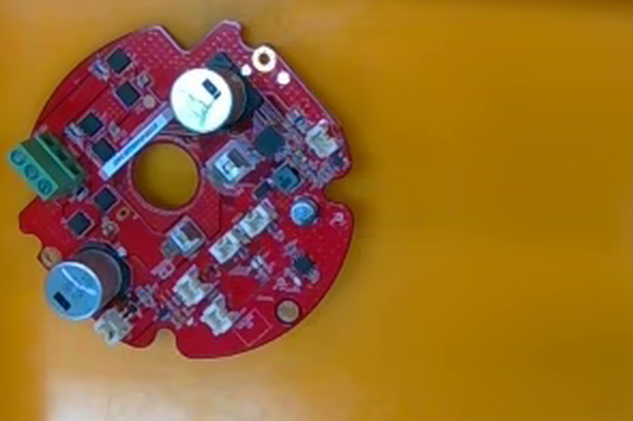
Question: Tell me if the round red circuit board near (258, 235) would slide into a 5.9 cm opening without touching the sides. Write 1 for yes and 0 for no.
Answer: 0

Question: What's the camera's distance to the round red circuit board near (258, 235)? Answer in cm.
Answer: 23.4

